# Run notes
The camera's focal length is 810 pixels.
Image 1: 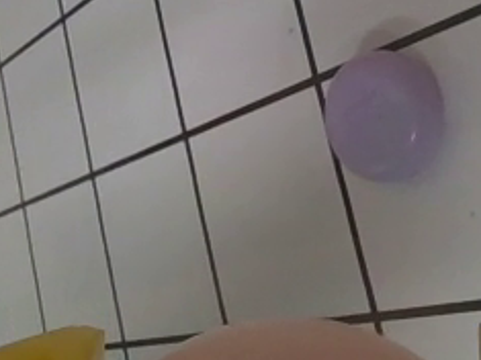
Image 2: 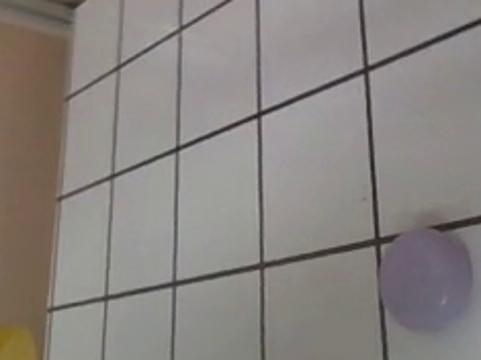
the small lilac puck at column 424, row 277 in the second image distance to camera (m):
0.384
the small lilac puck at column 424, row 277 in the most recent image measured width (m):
0.048
